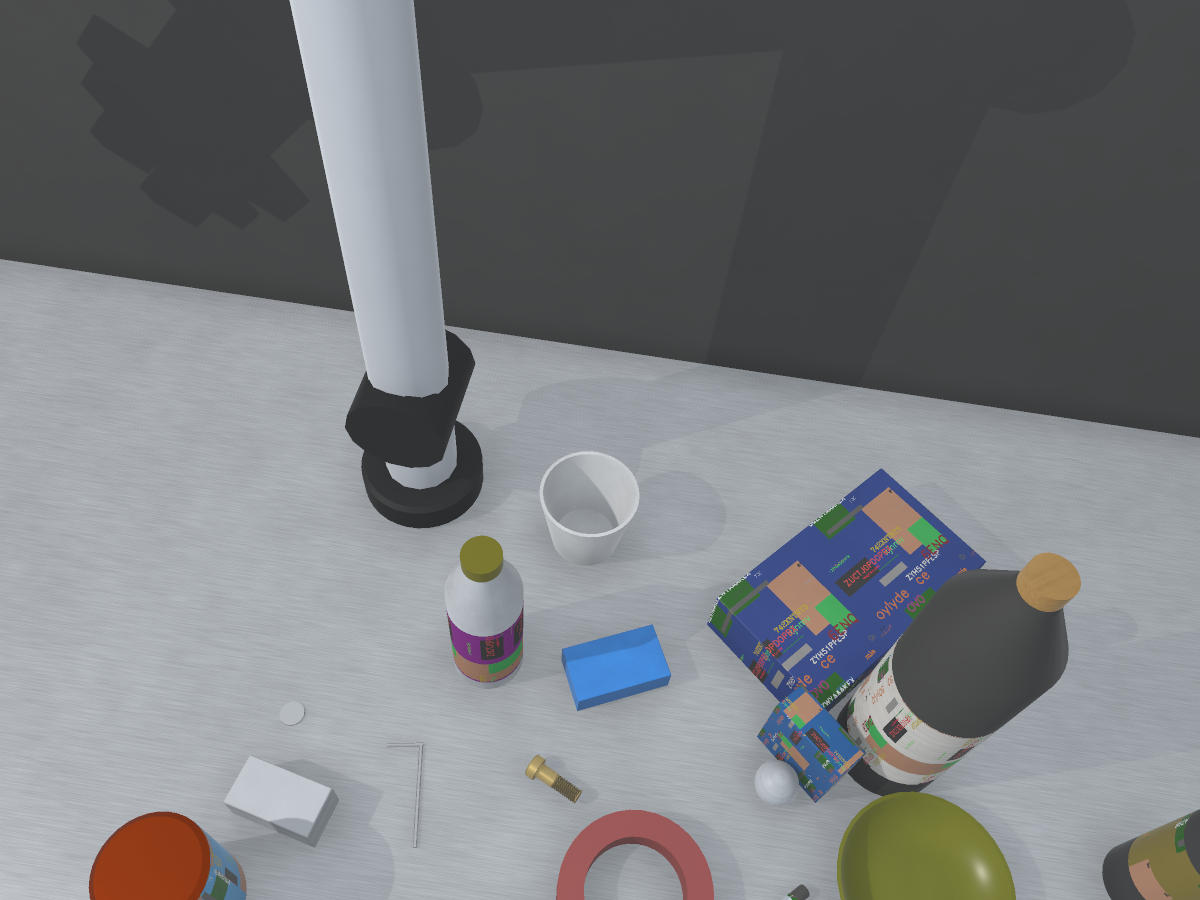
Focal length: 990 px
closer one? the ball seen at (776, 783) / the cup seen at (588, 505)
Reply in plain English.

Going with the ball.

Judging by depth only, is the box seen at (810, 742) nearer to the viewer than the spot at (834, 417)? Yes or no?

Yes.

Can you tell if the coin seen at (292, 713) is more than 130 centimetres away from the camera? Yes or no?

No.

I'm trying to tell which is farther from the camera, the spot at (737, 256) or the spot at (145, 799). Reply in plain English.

The spot at (737, 256) is more distant.

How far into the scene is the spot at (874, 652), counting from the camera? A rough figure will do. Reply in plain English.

Looks like 80 centimetres.

